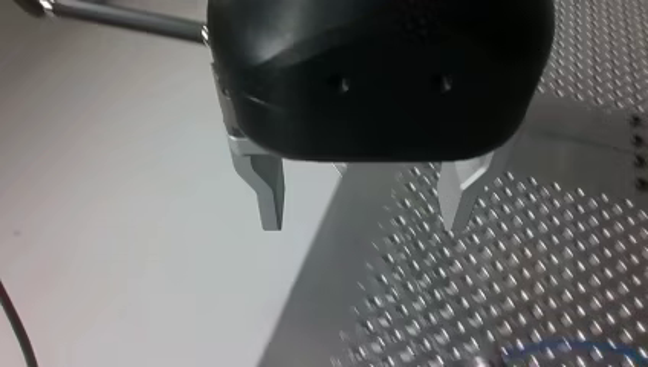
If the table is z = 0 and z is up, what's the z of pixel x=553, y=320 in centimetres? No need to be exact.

0

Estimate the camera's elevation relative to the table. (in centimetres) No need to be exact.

31

